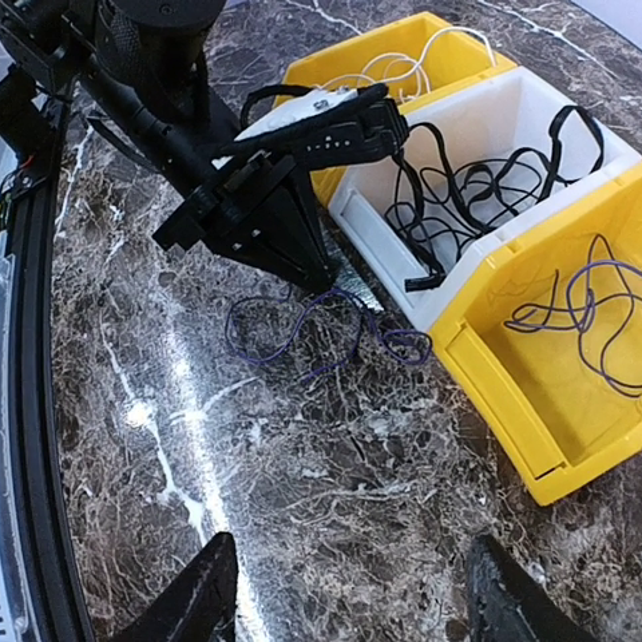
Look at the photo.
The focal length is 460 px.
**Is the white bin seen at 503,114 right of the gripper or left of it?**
right

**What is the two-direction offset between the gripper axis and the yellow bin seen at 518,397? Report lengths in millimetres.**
right by 87 millimetres; down by 46 millimetres

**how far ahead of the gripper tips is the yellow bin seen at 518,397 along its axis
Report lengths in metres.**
0.125 metres

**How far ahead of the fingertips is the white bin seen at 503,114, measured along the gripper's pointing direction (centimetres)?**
28.6 centimetres

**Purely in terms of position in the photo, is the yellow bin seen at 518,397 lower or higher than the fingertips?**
higher

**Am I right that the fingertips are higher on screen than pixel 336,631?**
yes

